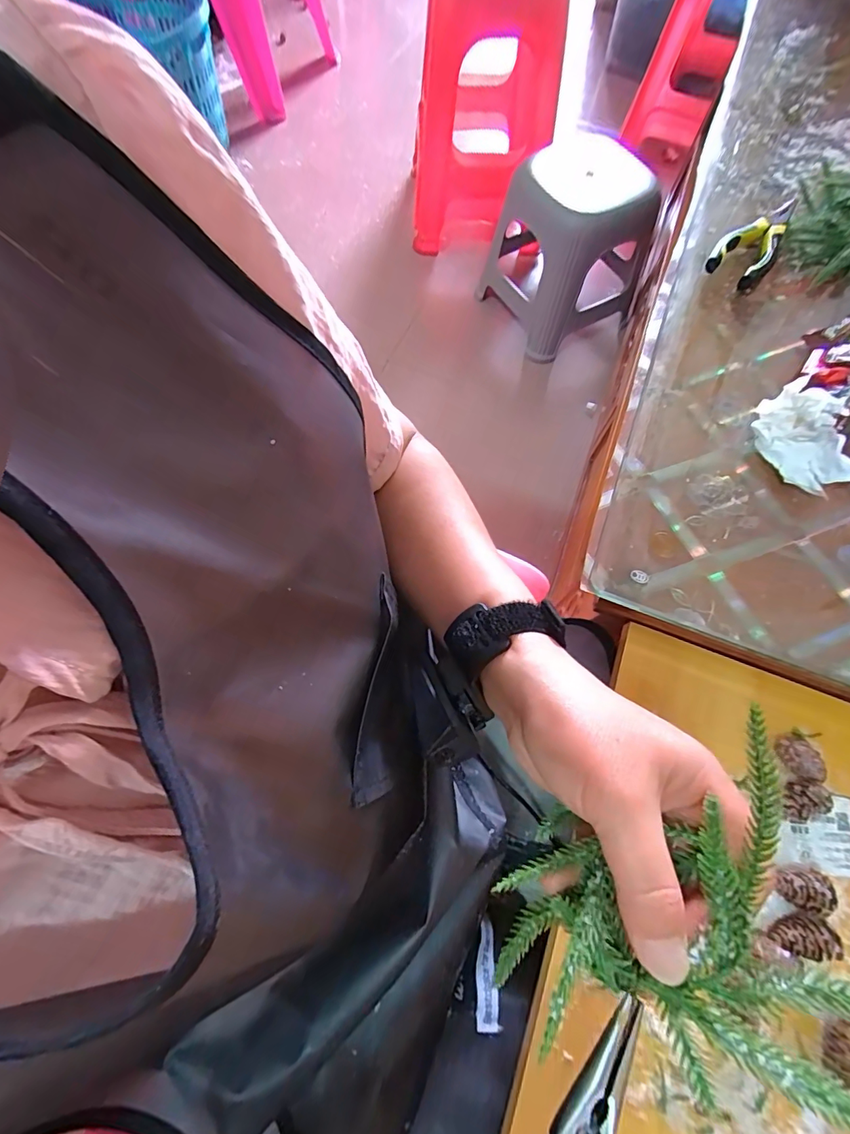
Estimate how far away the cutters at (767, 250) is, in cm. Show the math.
Edges: (796, 201), (736, 286)
True size ≈ 10.9 cm
Apparent size = √((796 − 736)² + (286 − 201)²) = 104 px
Focal length ≈ 460 px
Distance from the camera = focal length × true size / apparent size = 460 × 10.9 / 104 = 48.2 cm
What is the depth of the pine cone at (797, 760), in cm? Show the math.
Edges: (777, 757), (823, 757)
True size ≈ 3.3 cm
Apparent size = 823 − 777 = 46 px
Distance from the camera = focal length × true size / apparent size = 460 × 3.3 / 46 = 33.0 cm
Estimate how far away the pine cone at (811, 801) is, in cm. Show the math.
Edges: (783, 802), (833, 802)
True size ≈ 3.5 cm
Apparent size = 833 − 783 = 50 px
Distance from the camera = focal length × true size / apparent size = 460 × 3.5 / 50 = 32.2 cm
